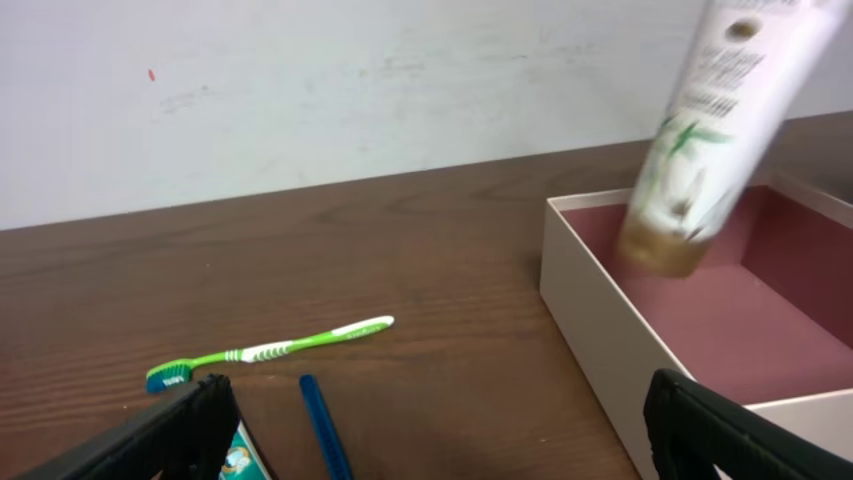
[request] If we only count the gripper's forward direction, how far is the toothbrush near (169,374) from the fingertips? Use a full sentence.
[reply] Counting only the direction the gripper points, the toothbrush near (169,374) is ahead of the jaw tips by 16.8 cm.
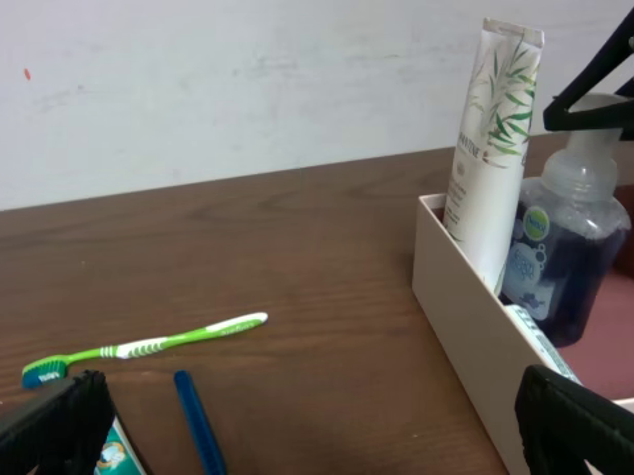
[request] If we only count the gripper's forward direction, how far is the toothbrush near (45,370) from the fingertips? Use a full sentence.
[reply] Counting only the direction the gripper points, the toothbrush near (45,370) is ahead of the jaw tips by 16.8 cm.
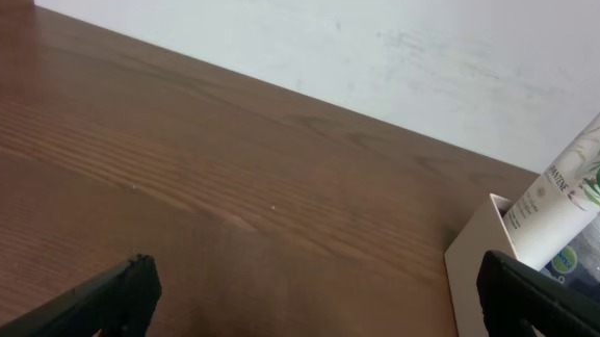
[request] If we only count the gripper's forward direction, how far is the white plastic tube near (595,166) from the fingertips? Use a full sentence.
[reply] Counting only the direction the gripper points, the white plastic tube near (595,166) is ahead of the jaw tips by 14.0 cm.
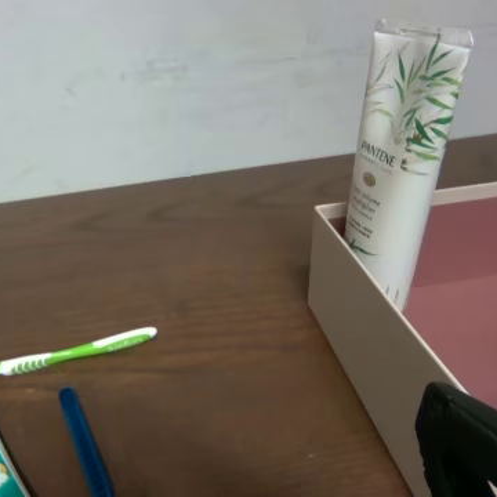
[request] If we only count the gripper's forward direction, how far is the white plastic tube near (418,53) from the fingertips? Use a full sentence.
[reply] Counting only the direction the gripper points, the white plastic tube near (418,53) is ahead of the jaw tips by 17.9 cm.
